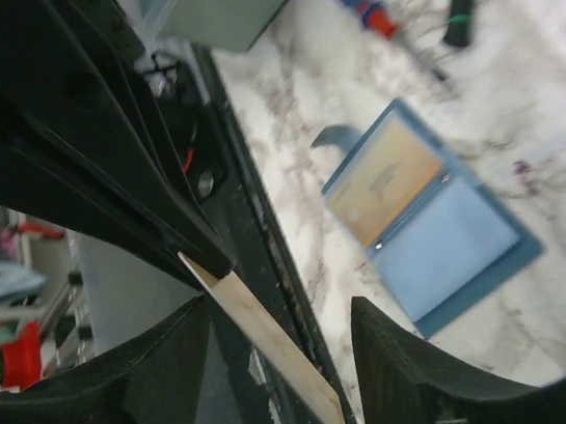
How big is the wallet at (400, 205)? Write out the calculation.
Actual size ≈ 15.5 cm
Edge pixels: (349, 152), (486, 294)
Apparent size = √((486 - 349)² + (294 - 152)²) = 197 px
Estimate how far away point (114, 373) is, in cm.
7.9
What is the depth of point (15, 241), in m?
2.025
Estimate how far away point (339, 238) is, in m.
0.361
